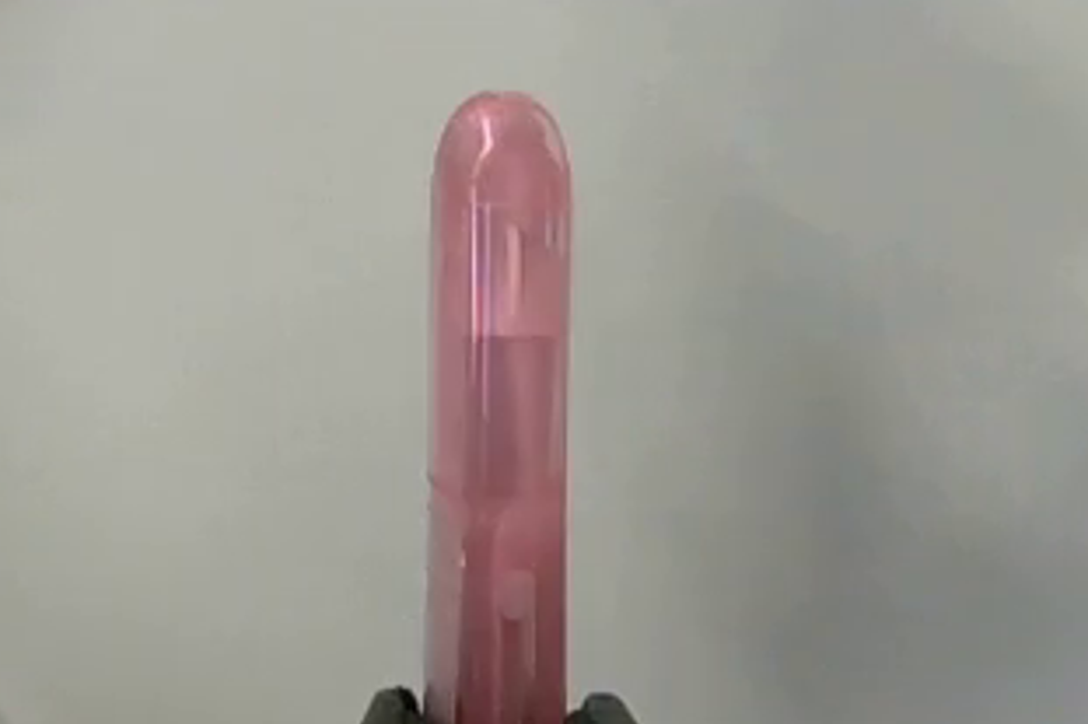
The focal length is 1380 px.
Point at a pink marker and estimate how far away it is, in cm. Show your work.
Location: (498, 162)
Edges: (433, 531), (566, 532)
Size in the image = √((566 − 433)² + (532 − 531)²) = 133 px
Actual size ≈ 1.2 cm
Depth = focal length × actual size ÷ size in the image = 1380 × 1.2 ÷ 133 = 12.5 cm
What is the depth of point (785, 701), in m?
0.298
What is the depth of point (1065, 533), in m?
0.267
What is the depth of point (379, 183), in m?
0.332
